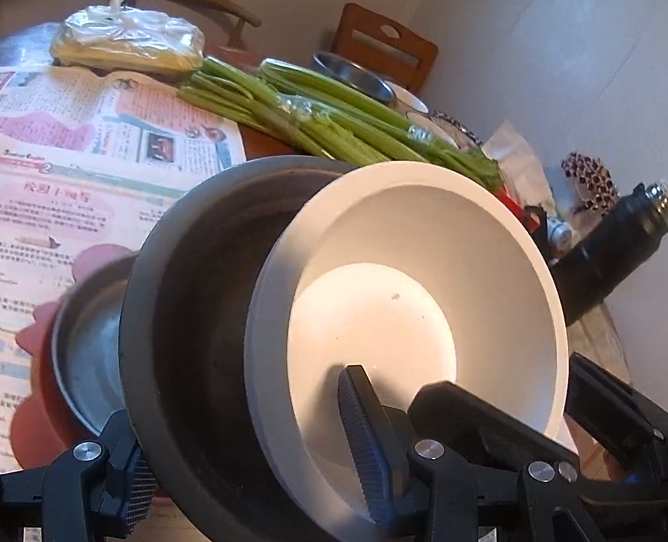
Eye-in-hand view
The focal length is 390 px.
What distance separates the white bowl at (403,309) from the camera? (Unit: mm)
approx. 143 millimeters
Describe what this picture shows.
Black gripper jaws reach toward a white bowl resting in a larger dark bowl on a table, with long green stalks of vegetables, newspaper and other items around them.
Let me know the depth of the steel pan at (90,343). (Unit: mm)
approx. 184 millimeters
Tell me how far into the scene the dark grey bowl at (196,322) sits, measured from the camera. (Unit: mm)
approx. 99 millimeters
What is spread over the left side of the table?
Printed newspaper pages
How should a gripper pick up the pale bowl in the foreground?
Pinch its rim gently and keep it level
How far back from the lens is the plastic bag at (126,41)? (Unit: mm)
approx. 378 millimeters
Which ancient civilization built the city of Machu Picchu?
The Inca built Machu Picchu.
